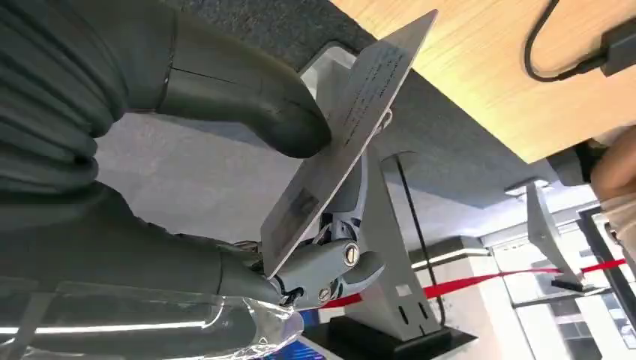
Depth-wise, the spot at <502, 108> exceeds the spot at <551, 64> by 47 mm.
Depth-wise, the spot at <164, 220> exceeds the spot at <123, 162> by 734 mm.
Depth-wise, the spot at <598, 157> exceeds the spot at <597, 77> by 392 mm.
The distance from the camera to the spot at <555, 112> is 367 mm.
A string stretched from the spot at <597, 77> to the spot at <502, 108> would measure 94 mm.
